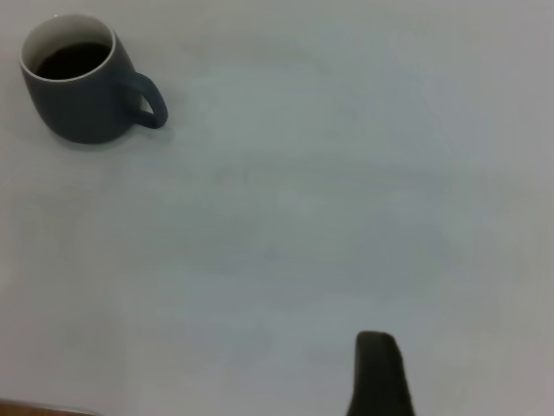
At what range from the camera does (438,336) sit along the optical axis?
474mm

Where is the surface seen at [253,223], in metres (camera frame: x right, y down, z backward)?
(-0.020, 0.013, -0.525)

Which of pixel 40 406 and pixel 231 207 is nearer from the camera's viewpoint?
pixel 40 406

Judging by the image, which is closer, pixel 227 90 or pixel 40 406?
pixel 40 406

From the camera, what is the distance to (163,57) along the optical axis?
2.036ft

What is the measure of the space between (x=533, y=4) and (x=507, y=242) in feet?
0.995

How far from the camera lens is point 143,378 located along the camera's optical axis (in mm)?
457

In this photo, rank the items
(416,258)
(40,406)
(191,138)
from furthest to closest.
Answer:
1. (191,138)
2. (416,258)
3. (40,406)

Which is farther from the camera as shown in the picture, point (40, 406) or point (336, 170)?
point (336, 170)

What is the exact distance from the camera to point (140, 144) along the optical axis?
1.861 ft

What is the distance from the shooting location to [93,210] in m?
0.531

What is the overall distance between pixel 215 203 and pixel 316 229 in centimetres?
9.4

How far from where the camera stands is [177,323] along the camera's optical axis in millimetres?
479

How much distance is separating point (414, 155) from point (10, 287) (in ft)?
1.216

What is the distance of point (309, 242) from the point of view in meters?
0.516

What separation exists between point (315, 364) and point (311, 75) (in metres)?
0.296

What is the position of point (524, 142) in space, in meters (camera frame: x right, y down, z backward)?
(0.233, -0.062, -0.569)

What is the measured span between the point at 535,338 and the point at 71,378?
14.14 inches

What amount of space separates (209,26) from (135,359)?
1.186ft

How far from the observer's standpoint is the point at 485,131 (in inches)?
22.67

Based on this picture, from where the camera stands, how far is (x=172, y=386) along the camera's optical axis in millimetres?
454

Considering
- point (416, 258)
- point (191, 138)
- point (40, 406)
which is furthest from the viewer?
point (191, 138)

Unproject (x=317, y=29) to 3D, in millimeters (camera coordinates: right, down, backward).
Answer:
(44, -191, -643)
